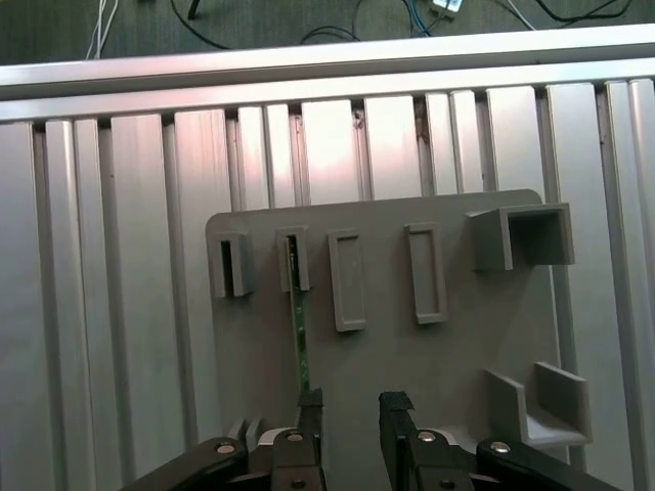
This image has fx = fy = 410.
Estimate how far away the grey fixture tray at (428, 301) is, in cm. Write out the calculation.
Actual size ≈ 20.5 cm
Edges: (219, 358), (554, 330)
Apparent size = sqrt((554 - 219)^2 + (358 - 330)^2) = 336 px
Distance from the camera = focal length * actual size / apparent size = 410 * 20.5 / 336 = 25.0 cm
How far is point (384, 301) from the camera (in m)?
0.243
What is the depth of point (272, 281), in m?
0.242
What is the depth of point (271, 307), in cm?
24.2
